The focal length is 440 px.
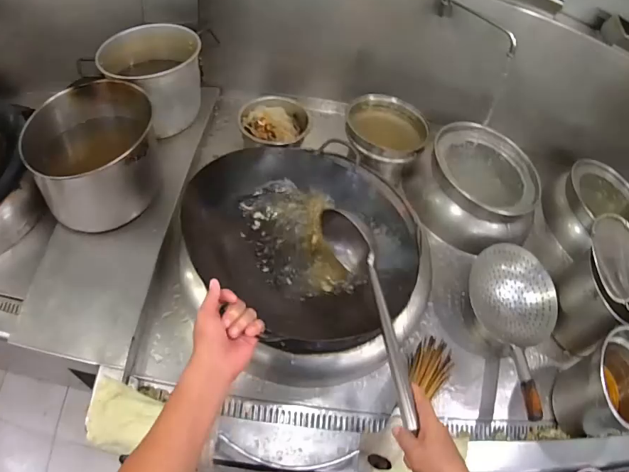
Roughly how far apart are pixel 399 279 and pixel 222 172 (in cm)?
38.7

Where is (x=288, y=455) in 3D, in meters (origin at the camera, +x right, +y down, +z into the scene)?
(-0.042, 0.388, 0.702)

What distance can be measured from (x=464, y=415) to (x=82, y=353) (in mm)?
805

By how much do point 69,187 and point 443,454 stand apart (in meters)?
0.85

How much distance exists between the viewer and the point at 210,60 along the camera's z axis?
133.7 cm

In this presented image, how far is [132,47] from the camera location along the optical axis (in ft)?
3.60

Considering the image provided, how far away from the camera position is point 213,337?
0.54 metres

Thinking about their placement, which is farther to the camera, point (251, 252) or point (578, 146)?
point (578, 146)

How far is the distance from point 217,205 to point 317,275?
0.767 ft

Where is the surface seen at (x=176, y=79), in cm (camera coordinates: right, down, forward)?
(-34.0, -39.7, 100.9)

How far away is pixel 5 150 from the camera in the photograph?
0.96 m

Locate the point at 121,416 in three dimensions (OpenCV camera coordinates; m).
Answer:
(-0.343, 0.321, 0.678)

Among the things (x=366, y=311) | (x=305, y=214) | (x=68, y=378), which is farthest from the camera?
(x=68, y=378)

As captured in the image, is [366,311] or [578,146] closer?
[366,311]

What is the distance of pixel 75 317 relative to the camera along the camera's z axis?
2.630 ft

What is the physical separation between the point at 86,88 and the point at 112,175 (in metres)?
0.25

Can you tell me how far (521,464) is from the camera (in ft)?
2.51

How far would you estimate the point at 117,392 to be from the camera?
2.299 feet

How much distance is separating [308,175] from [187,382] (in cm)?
56.4

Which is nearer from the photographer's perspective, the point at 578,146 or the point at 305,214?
the point at 305,214

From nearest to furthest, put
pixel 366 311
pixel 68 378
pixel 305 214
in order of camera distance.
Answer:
pixel 366 311
pixel 305 214
pixel 68 378

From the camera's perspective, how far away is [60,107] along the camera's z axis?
842 mm

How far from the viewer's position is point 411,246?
88.9cm
